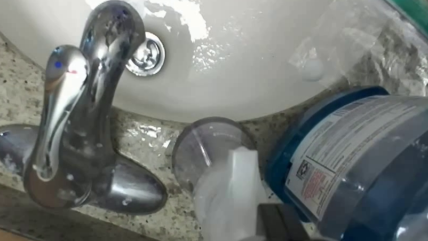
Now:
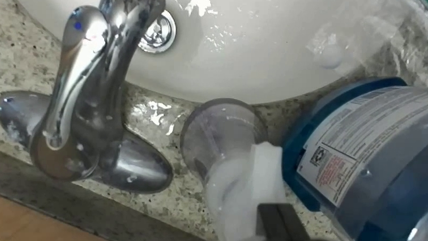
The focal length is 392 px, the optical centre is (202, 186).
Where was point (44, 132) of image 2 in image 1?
[33, 165]
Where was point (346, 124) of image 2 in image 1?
[328, 137]
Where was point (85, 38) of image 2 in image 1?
[68, 72]
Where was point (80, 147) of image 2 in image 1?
[70, 177]
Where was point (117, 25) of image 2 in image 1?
[99, 57]
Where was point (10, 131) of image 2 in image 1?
[7, 164]
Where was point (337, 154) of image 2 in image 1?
[318, 167]
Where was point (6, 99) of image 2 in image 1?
[2, 133]
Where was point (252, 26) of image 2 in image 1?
[234, 46]
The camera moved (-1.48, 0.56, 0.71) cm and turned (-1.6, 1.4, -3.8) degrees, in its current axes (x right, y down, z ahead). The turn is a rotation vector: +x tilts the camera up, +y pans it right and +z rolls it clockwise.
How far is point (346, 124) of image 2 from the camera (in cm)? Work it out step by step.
Same point in image 1: (328, 137)
Lens distortion: small
With the camera's turn undone = (328, 137) rotated by (1.6, -1.4, 3.8) degrees = (321, 134)
Disparity in x = 321 - 346 = -25 px
Pixels from centre = 321 - 202 = 119 px
Depth = (focal length × move right - pixels from centre × move ahead) / disparity = (392 × (-1.48) - 119 × 0.71) / (-25) = (-580.16 - 84.49) / (-25) = -664.65 / (-25) = 26.6 cm
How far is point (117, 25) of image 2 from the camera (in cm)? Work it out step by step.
Same point in image 1: (99, 57)
Lens distortion: small
With the camera's turn undone = (99, 57) rotated by (1.6, -1.4, 3.8) degrees = (97, 37)
Disparity in x = 97 - 117 = -20 px
Pixels from centre = 97 - 202 = -105 px
Depth = (focal length × move right - pixels from centre × move ahead) / disparity = (392 × (-1.48) - (-105) × 0.71) / (-20) = (-580.16 - (-74.55)) / (-20) = -505.61 / (-20) = 25.3 cm
